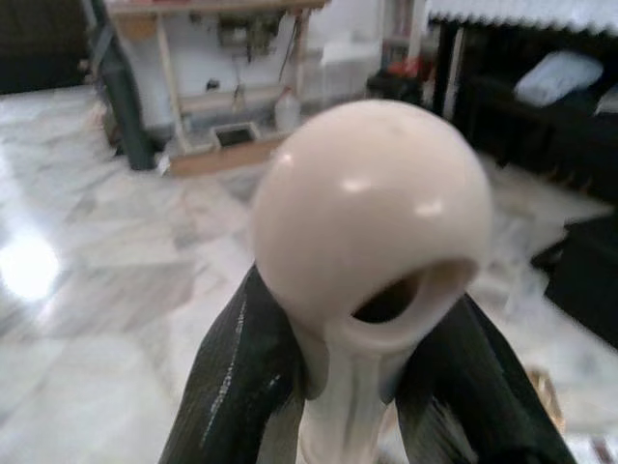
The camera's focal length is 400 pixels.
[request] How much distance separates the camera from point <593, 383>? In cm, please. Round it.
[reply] Its depth is about 92 cm.
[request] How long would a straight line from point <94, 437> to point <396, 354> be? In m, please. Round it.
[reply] Just about 1.02 m.
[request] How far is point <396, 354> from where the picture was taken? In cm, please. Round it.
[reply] Roughly 6 cm.
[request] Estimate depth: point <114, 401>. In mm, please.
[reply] I'd say 910 mm.
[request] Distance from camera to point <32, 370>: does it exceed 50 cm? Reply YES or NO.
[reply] YES
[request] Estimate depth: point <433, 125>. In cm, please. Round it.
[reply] I'd say 7 cm.
